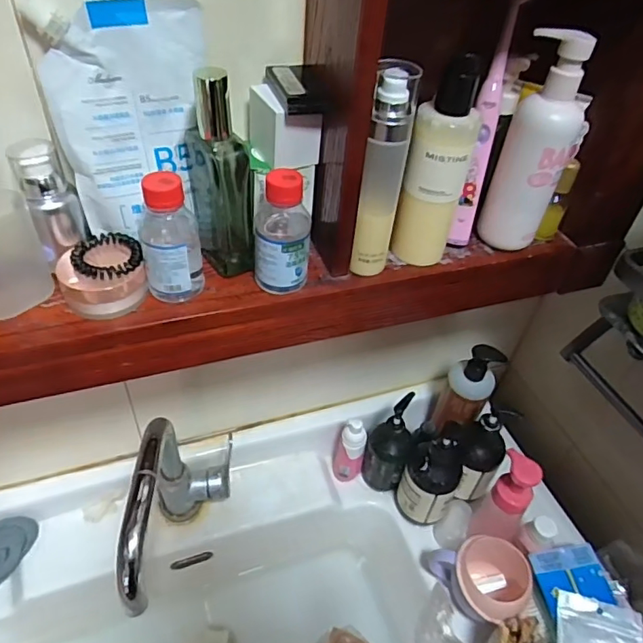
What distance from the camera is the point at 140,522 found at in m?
0.46

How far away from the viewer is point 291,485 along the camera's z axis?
759mm

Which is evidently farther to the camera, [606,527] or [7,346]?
[606,527]

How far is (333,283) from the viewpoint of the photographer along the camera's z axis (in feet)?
1.52

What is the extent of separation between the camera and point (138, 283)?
417mm

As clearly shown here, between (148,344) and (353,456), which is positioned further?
(353,456)

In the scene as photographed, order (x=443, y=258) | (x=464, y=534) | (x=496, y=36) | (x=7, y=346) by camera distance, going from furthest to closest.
1. (x=464, y=534)
2. (x=443, y=258)
3. (x=496, y=36)
4. (x=7, y=346)

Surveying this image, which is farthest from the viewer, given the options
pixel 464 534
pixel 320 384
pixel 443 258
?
pixel 320 384

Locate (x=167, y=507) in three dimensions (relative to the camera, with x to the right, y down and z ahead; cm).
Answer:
(-20.8, 25.0, 70.7)

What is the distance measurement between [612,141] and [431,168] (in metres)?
0.19

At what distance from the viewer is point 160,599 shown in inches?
27.85

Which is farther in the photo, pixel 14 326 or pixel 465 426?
pixel 465 426

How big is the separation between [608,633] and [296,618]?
15.62 inches

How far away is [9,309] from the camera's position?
406mm

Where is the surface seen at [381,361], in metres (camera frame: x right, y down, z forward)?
(0.100, 0.068, 0.877)

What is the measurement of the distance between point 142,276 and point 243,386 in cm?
37.5

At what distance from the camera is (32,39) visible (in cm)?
35.8

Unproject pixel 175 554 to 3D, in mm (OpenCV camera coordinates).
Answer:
(-196, 313, 703)

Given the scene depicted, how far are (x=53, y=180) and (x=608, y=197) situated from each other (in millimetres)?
500

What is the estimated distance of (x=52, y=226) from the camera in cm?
41.7

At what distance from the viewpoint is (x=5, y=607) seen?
0.64 meters

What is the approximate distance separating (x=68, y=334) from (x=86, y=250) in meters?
0.07

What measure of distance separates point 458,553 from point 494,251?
1.235ft
